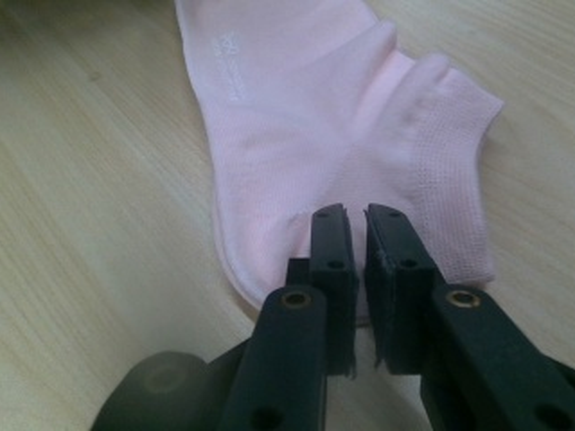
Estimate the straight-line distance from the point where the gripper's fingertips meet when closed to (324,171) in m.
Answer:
0.022

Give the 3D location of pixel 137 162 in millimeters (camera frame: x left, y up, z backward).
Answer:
(53, 19, -145)

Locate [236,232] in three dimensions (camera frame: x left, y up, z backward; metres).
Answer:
(0.013, -0.005, -0.107)

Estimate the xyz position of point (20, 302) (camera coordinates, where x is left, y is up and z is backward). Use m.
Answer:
(0.079, -0.026, -0.123)

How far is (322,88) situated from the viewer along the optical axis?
5.69 inches

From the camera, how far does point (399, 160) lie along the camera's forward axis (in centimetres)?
11.3

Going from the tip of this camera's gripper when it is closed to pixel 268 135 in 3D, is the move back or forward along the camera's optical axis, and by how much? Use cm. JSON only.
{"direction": "forward", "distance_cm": 1.9}

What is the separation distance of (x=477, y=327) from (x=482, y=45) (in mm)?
141

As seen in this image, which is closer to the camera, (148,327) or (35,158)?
(148,327)

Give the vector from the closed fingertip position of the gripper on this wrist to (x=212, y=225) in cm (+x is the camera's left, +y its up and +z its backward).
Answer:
(4.1, 0.3, -0.9)

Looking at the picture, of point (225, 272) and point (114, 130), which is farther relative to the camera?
point (114, 130)

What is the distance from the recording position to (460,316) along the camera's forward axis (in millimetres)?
61

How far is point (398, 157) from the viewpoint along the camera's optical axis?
11.4 centimetres

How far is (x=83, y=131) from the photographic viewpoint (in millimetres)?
156

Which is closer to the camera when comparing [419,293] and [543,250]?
[419,293]

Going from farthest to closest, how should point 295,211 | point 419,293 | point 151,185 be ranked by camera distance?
point 151,185 → point 295,211 → point 419,293

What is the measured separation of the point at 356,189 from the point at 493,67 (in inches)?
3.53

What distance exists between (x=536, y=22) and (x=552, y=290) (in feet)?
0.406

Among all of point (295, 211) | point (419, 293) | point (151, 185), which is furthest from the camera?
point (151, 185)

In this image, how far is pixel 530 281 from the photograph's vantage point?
0.106 meters

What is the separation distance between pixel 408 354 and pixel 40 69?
0.623ft

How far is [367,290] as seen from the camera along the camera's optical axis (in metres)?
0.090

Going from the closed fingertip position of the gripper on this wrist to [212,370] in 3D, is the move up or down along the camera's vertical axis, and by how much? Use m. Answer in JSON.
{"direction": "down", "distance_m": 0.017}

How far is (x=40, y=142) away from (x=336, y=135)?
0.372 feet

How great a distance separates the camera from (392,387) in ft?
0.320

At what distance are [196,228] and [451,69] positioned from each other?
0.106 metres

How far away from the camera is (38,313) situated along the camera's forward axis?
0.121 m
